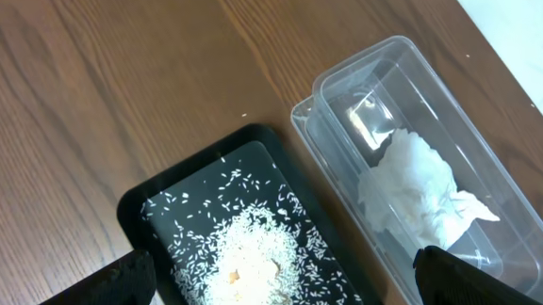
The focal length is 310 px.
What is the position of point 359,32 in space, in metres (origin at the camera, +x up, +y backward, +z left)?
(0.182, -0.458, -0.133)

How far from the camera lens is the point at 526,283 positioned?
1.093 ft

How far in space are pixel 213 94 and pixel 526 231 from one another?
40.2 centimetres

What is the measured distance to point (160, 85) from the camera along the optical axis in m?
0.398

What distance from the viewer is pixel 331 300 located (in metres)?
0.359

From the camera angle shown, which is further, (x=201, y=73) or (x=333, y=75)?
(x=201, y=73)

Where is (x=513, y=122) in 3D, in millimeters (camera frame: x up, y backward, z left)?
(46, -455, -374)

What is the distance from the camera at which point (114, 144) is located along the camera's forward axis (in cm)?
37.2

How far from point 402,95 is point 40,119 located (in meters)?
0.440

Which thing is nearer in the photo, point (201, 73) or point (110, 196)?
point (110, 196)

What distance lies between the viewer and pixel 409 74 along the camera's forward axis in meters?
0.360

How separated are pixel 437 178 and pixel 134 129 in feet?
1.239

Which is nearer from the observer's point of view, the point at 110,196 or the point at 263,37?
the point at 110,196

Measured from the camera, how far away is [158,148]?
14.88 inches

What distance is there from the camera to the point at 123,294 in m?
0.082

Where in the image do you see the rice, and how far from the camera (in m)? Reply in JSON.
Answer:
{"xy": [248, 254], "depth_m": 0.358}

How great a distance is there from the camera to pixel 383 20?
18.49 inches

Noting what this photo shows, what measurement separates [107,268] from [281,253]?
0.993 feet
